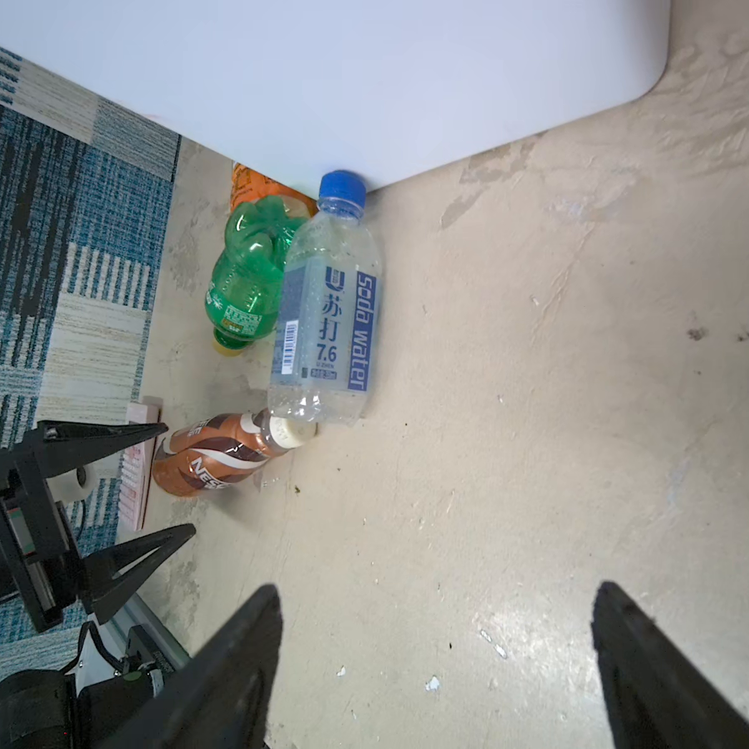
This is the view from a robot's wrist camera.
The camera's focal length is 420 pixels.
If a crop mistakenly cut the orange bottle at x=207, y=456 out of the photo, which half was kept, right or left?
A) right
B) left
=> A)
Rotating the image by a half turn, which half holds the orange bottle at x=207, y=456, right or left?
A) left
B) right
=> B)
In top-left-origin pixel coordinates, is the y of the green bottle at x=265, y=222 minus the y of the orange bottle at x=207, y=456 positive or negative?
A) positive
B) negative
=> B)
